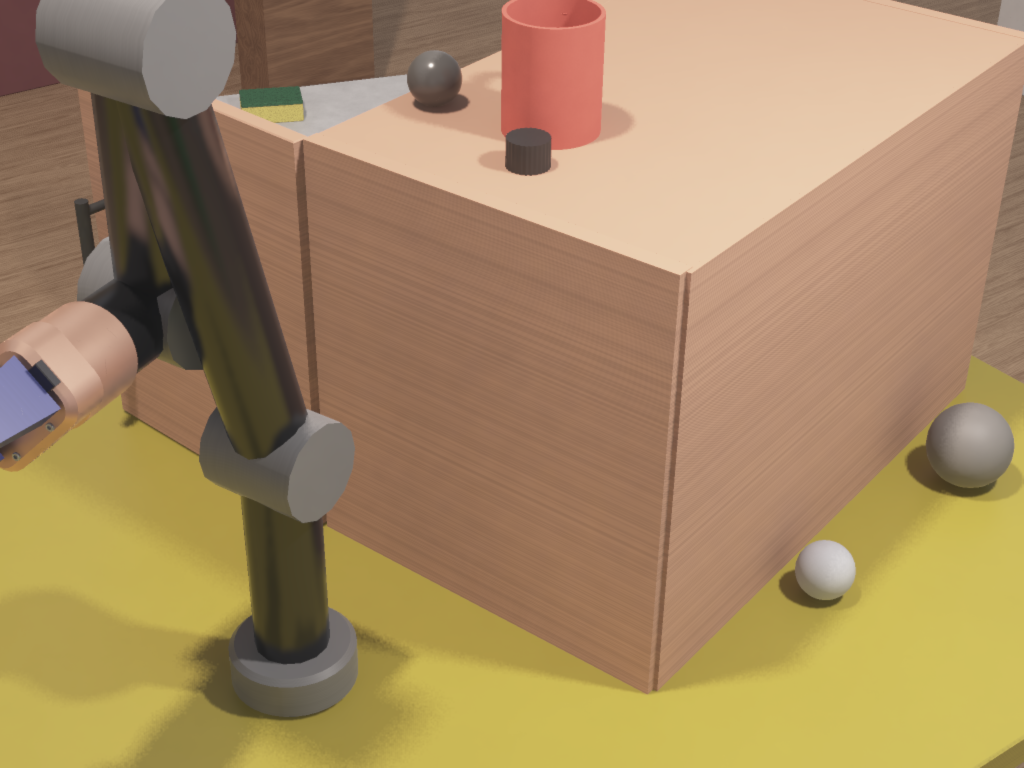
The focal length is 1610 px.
The ball near column 825, row 570 from the mug near column 553, row 69, distance? Measure in m.
=> About 0.422 metres, straight-line.
What's the camera's distance to the ball near column 825, row 570? Measure in m.
=> 1.192 metres.
What's the distance to the surface at column 794, row 546 from the camera position? Measure in m.
=> It's about 1.256 metres away.
Out of the mug near column 553, row 69 and the surface at column 444, row 50, which is closer in?
=> That would be the mug near column 553, row 69.
Camera distance of the surface at column 433, row 434? Measure in m.
=> Estimated at 1.156 metres.
Check which of the surface at column 284, row 121 and the surface at column 149, row 611 is farther from the camera.
=> It would be the surface at column 284, row 121.
